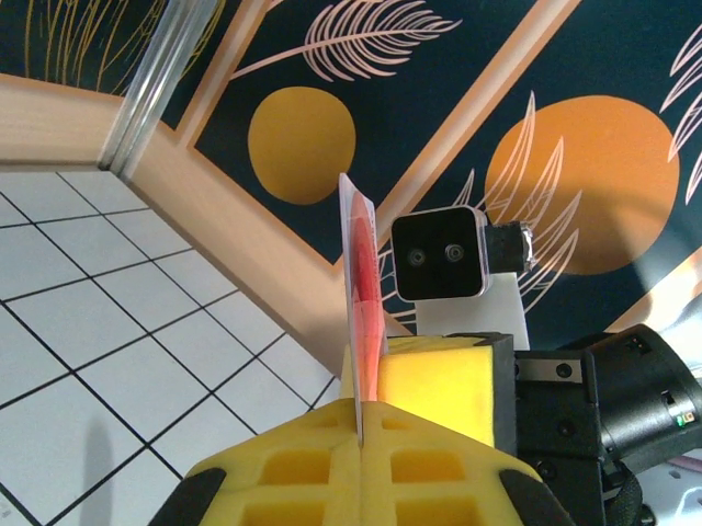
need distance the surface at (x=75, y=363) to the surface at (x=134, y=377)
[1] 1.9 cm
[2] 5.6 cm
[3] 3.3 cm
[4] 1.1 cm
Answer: 2
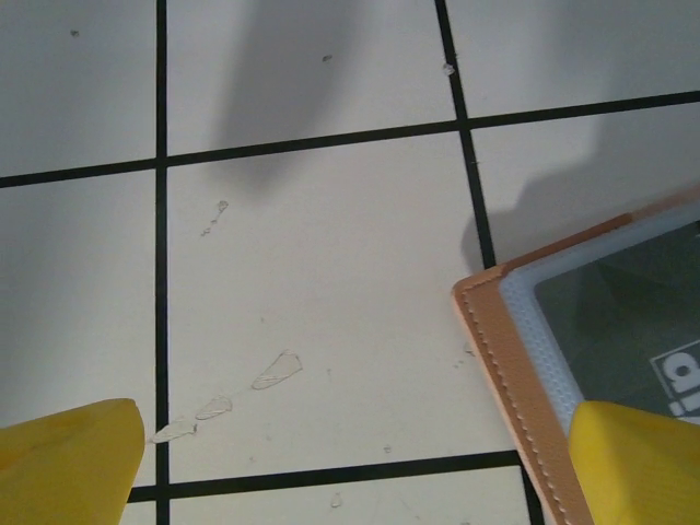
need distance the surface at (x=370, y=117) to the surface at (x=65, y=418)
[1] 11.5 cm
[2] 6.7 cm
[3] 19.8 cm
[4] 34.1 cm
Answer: 1
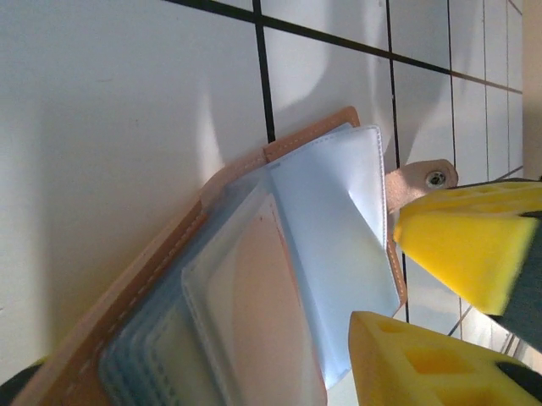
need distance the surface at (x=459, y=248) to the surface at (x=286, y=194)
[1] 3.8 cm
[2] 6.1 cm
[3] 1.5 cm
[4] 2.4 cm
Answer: 2
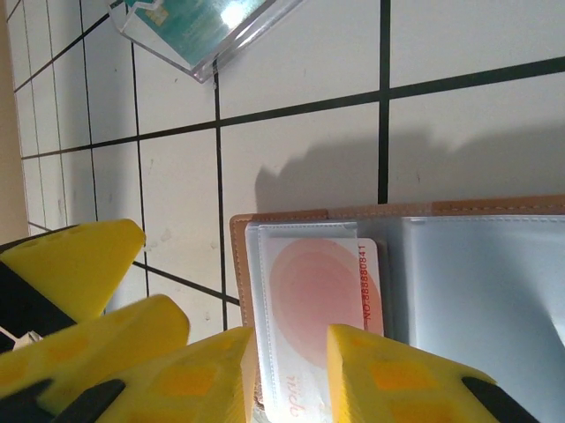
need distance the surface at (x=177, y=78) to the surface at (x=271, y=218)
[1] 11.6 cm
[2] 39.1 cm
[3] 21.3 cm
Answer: 1
